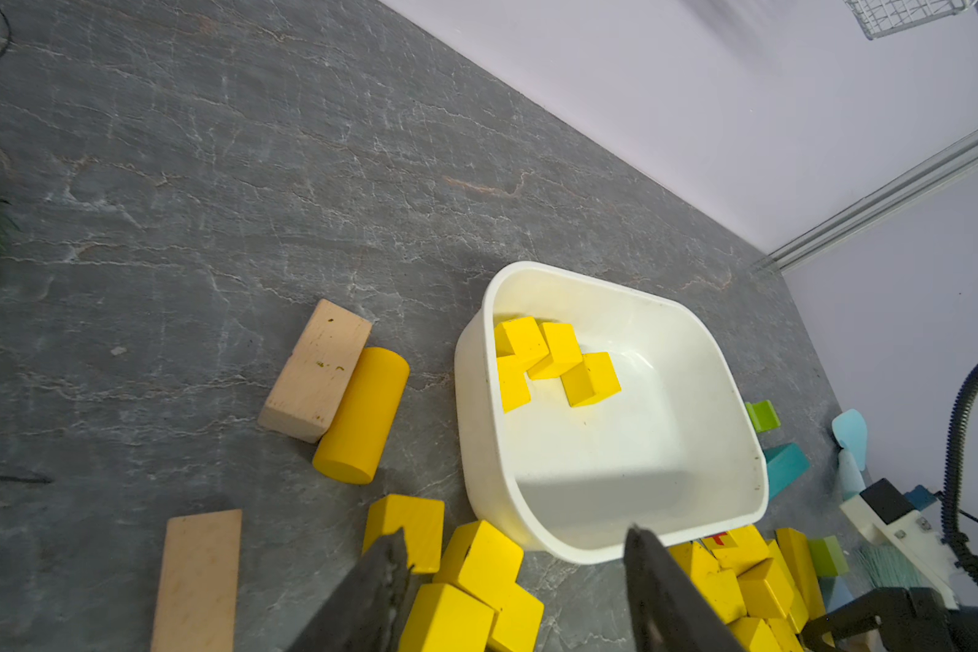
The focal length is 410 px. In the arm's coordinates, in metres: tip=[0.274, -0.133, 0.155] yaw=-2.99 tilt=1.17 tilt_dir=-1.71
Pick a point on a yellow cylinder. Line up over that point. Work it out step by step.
Yellow cylinder: pixel (348, 457)
Spot straight below the gripper: (332, 593)
Error right in the picture ≈ -0.012 m, after correcting for the viewing angle (in raw pixels, the point is right of the landing spot)
Error up in the picture ≈ 0.049 m
Picture right, in the arm's axes = (cos(yaw), sin(yaw)) = (cos(-2.99), sin(-2.99)) = (-0.989, -0.151)
Picture up, in the arm's axes = (-sin(yaw), cos(yaw)) = (0.151, -0.989)
Move = error right × picture right + error up × picture up = -0.012 × (-0.989, -0.151) + 0.049 × (0.151, -0.989) = (0.019, -0.047) m
Goal = tip + move = (0.274, -0.133) + (0.019, -0.047) = (0.293, -0.180) m
Length of the move = √(0.019² + (-0.047)²) = 0.051 m
Lined up already (within 0.02 m)? 0.051 ≥ 0.02, so no
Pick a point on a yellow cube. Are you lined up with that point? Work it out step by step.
Yellow cube: pixel (450, 620)
Spot straight below the gripper: (332, 593)
Error right in the picture ≈ 0.046 m
Error up in the picture ≈ -0.010 m
Picture right, in the arm's axes = (cos(yaw), sin(yaw)) = (cos(-2.99), sin(-2.99)) = (-0.989, -0.151)
Picture up, in the arm's axes = (-sin(yaw), cos(yaw)) = (0.151, -0.989)
Move = error right × picture right + error up × picture up = 0.046 × (-0.989, -0.151) + (-0.010) × (0.151, -0.989) = (-0.047, 0.003) m
Goal = tip + move = (0.274, -0.133) + (-0.047, 0.003) = (0.227, -0.130) m
Length of the move = √((-0.047)² + 0.003²) = 0.047 m
Lined up (within 0.02 m)? 0.047 ≥ 0.02, so no
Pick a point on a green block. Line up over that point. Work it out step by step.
Green block: pixel (830, 564)
Spot straight below the gripper: (332, 593)
Error right in the picture ≈ 0.437 m
Error up in the picture ≈ 0.034 m
Picture right, in the arm's axes = (cos(yaw), sin(yaw)) = (cos(-2.99), sin(-2.99)) = (-0.989, -0.151)
Picture up, in the arm's axes = (-sin(yaw), cos(yaw)) = (0.151, -0.989)
Move = error right × picture right + error up × picture up = 0.437 × (-0.989, -0.151) + 0.034 × (0.151, -0.989) = (-0.427, -0.100) m
Goal = tip + move = (0.274, -0.133) + (-0.427, -0.100) = (-0.153, -0.233) m
Length of the move = √((-0.427)² + (-0.100)²) = 0.439 m
Lined up already (within 0.02 m)? 0.439 ≥ 0.02, so no
